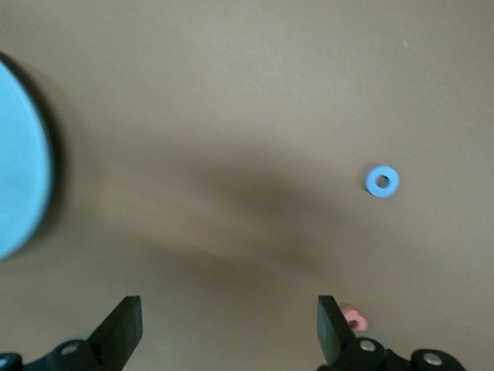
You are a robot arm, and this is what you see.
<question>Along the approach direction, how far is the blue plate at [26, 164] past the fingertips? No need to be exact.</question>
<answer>94 mm.</answer>
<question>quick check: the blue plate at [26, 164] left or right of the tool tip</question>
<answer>Left.</answer>
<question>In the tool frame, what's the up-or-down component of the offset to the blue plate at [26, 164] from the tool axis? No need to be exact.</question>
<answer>75 mm up.</answer>
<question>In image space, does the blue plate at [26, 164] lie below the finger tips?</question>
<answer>No.</answer>
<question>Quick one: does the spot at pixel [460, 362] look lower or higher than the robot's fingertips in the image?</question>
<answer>Lower.</answer>
